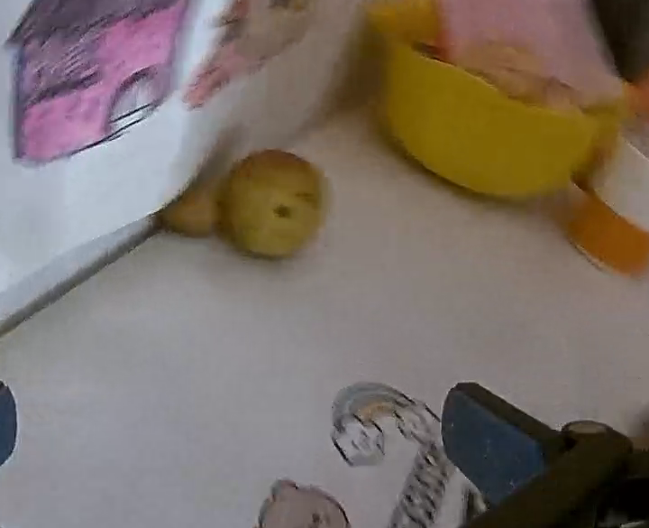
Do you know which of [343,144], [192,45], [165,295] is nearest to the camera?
[192,45]

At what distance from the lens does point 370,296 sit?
349mm

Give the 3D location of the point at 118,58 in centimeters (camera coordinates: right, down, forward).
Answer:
(-6.6, -6.6, 20.1)

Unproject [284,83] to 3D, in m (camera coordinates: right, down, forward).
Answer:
(-0.022, -0.103, 0.373)

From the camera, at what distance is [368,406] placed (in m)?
0.28

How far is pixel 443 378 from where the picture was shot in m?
0.32

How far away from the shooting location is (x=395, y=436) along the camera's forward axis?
27.6 cm

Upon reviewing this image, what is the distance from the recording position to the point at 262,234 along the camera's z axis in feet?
1.02

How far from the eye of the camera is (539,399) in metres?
0.33

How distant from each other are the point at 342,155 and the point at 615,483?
40.2 cm

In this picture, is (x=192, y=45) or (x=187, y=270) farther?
(x=187, y=270)

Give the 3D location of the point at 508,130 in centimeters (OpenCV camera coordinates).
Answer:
(12.4, -8.6, 42.7)

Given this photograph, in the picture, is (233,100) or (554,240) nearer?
(233,100)

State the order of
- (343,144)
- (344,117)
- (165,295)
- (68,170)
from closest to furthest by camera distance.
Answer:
(68,170) < (165,295) < (343,144) < (344,117)

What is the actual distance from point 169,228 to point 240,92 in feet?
0.25

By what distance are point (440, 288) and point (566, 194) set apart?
0.26 m

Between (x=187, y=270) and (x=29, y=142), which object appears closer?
(x=29, y=142)

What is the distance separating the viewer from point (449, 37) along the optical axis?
0.42 meters

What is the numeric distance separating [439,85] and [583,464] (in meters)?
0.37

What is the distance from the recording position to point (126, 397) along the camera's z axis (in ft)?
0.78

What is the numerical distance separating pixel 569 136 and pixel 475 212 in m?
0.09

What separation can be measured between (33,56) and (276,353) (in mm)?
166

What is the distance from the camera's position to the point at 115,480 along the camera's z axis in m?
0.21
